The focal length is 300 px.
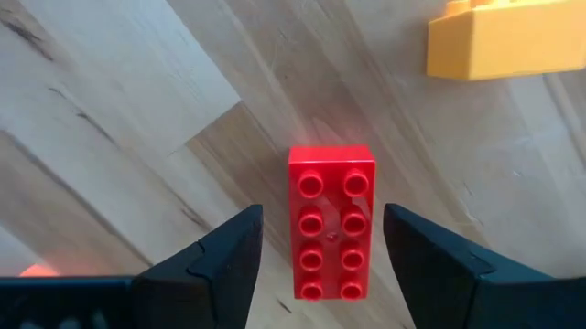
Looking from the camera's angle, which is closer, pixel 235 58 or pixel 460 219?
pixel 235 58

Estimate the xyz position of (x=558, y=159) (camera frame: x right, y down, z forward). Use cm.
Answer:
(10.9, -0.2, 12.4)

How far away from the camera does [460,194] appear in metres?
0.13

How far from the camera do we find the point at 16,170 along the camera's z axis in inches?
5.16

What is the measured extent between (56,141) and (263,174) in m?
0.09

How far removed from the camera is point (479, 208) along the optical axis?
0.13 m

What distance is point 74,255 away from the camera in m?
0.15

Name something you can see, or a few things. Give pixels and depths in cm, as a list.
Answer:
- red eight-stud block [331,234]: 11.2 cm
- yellow block [503,37]: 8.0 cm

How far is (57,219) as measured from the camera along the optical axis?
5.47 inches

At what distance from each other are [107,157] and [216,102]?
5.5 centimetres

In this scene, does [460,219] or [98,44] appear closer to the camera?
[98,44]

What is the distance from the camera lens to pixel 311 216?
4.17 inches

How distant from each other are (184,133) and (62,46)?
5.5 centimetres

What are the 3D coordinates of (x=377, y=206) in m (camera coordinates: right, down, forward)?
(0.035, 0.018, 0.133)

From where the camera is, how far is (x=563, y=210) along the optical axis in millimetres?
131

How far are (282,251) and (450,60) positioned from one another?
0.10m

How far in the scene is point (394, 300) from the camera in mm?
150
